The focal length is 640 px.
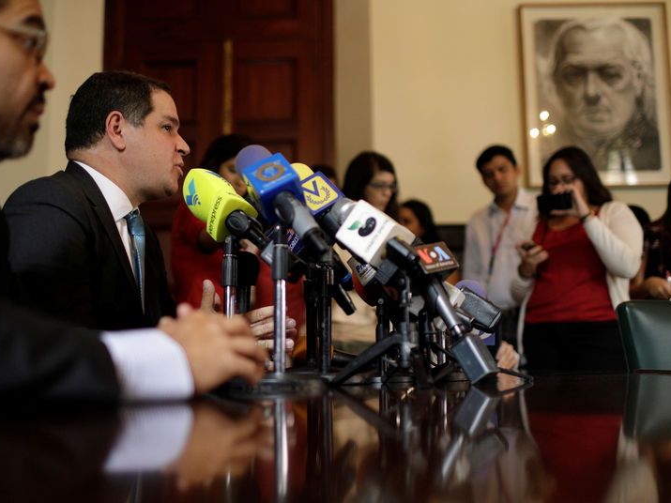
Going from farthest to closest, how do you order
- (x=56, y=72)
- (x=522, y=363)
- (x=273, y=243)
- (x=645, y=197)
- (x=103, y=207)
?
(x=645, y=197)
(x=56, y=72)
(x=522, y=363)
(x=103, y=207)
(x=273, y=243)

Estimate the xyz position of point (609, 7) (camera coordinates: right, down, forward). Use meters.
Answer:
(1.75, -1.56, 4.10)

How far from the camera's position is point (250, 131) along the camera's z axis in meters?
3.82

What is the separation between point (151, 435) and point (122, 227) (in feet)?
3.40

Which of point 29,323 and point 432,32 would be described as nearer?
point 29,323

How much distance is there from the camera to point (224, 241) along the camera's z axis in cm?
121

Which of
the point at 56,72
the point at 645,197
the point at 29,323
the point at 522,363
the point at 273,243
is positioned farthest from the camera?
the point at 645,197

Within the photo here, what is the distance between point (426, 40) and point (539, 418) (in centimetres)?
373

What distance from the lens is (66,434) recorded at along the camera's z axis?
571 mm

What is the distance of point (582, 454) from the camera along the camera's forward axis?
0.55 m

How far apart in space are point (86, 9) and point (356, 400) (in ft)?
11.2

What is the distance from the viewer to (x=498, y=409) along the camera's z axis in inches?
32.6

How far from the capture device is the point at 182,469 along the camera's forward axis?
1.56ft

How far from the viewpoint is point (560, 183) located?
260cm

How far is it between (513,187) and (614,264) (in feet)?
3.28

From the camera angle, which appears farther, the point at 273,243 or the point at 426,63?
the point at 426,63

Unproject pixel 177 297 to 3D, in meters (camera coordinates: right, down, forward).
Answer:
(-0.49, 0.14, 1.97)

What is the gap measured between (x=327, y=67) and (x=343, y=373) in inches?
120

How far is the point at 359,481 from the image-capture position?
18.0 inches

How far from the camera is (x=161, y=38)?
387cm

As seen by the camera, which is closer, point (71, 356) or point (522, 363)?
point (71, 356)

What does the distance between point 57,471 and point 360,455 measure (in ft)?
0.78

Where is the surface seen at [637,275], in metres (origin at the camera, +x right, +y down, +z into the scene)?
(1.27, 0.10, 2.69)
